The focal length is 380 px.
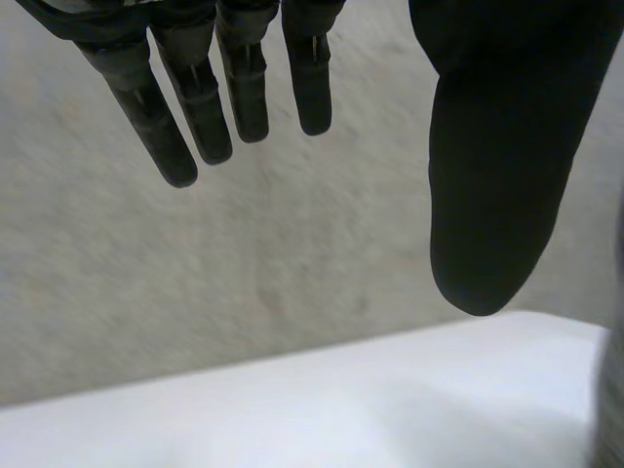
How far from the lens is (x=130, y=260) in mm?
577

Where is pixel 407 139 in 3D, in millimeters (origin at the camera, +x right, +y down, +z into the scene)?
(188, -195, 764)

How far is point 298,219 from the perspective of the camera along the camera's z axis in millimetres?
681

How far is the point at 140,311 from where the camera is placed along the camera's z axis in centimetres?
58.5

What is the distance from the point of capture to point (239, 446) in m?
0.405

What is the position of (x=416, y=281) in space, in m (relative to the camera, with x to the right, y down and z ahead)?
(0.213, 0.090, 0.785)

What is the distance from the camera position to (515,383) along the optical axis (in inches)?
20.47

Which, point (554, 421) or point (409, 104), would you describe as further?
point (409, 104)

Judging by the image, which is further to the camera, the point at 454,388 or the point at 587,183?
the point at 587,183

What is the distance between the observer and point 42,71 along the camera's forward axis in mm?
523

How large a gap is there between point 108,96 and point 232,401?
1.541ft

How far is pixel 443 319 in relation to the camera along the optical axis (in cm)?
81.4

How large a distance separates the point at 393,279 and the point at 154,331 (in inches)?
17.53

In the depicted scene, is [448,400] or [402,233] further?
[402,233]

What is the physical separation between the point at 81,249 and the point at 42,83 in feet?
0.769

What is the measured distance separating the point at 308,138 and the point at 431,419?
0.479 metres

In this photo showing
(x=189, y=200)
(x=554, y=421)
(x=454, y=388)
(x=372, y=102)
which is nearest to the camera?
(x=554, y=421)

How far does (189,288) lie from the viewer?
0.612m

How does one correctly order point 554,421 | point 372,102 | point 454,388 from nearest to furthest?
point 554,421, point 454,388, point 372,102

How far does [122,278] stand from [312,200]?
1.097 ft

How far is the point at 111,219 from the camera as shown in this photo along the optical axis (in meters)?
0.564

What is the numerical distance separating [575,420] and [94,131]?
719 millimetres

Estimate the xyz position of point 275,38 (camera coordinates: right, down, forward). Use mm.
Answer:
(-64, -341, 652)
